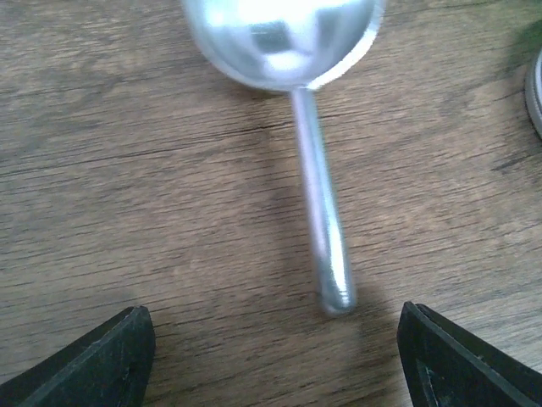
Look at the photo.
Q: How far away from the viewer does the spot at pixel (130, 129) sit? In millimetres, please. Digits only.
A: 121
Q: What distance separates the spot at pixel (391, 50) from the camera? In millimetres, please. Digits only.
A: 134
Q: Give me the direct distance from the spot at pixel (231, 134) to the spot at pixel (76, 197). In millimetres, please. Digits only.
A: 57
